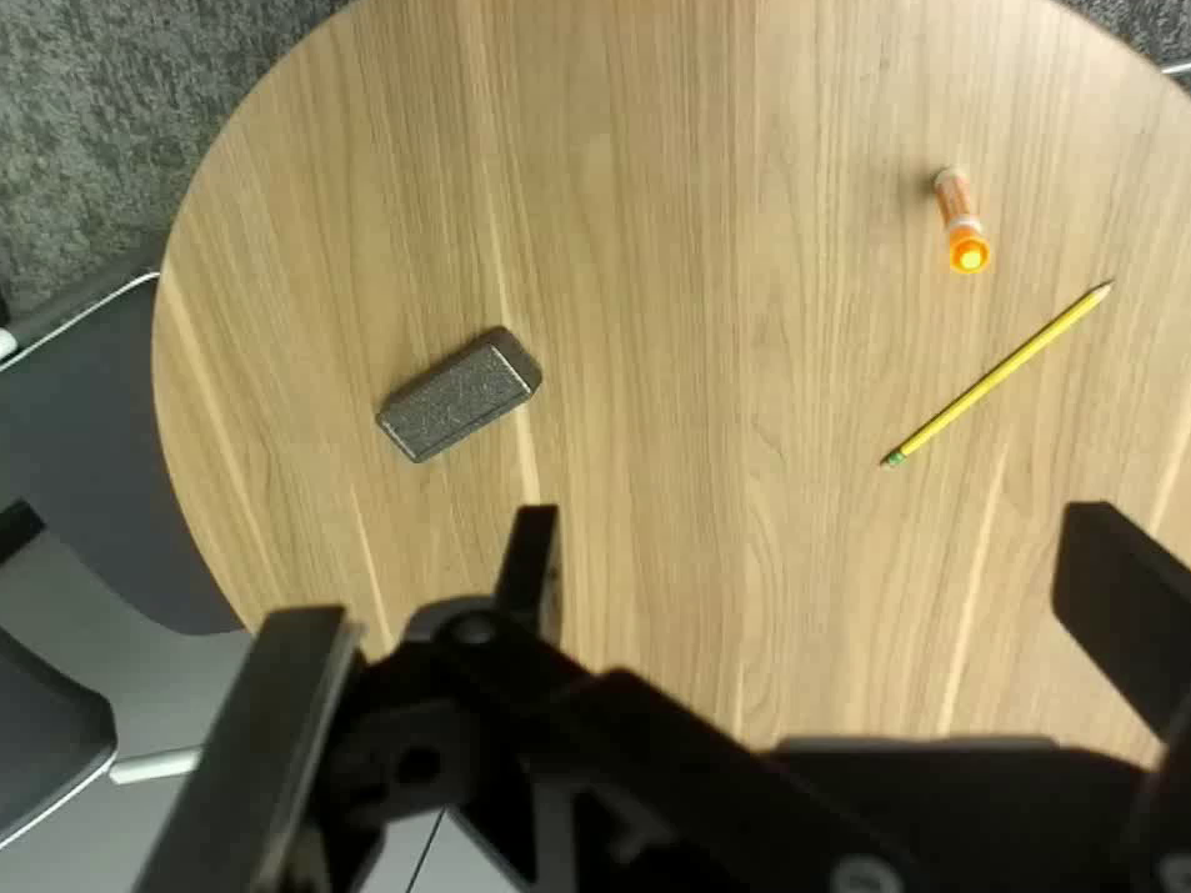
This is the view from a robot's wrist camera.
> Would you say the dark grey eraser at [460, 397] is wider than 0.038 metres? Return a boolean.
True
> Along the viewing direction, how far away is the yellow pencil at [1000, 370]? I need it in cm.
Looks like 59.3 centimetres.
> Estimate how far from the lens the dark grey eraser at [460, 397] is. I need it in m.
Roughly 0.663 metres from the viewpoint.
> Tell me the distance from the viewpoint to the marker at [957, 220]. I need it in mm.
Roughly 498 millimetres from the viewpoint.
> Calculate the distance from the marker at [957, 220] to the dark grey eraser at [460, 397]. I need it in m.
Roughly 0.357 metres.
